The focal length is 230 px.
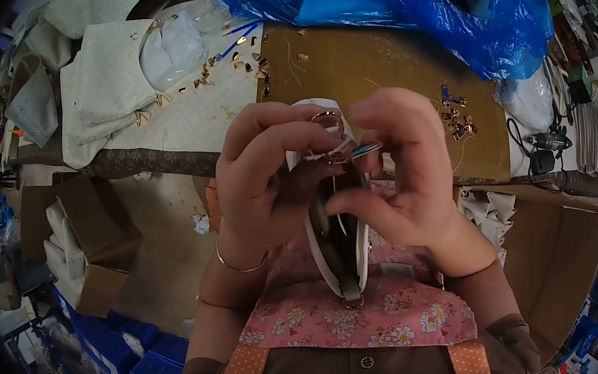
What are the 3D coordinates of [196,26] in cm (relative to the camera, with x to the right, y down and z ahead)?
(-19.5, -29.6, 30.7)

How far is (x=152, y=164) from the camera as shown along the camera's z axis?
1.175 ft

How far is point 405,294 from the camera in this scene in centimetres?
19.7

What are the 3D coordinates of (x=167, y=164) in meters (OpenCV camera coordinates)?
(-0.238, -0.039, 0.355)

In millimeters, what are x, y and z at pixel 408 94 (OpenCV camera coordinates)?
(61, -52, 108)

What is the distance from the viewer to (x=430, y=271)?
0.295 metres

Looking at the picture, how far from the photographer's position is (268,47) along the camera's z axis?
0.315 meters

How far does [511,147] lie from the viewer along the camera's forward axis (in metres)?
0.288

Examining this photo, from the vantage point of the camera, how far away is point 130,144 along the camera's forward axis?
34.1 centimetres

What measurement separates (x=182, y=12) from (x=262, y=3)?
0.175 m

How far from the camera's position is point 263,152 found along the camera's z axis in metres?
0.117

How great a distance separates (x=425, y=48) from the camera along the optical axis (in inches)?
11.55

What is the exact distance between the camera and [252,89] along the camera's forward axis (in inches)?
12.81
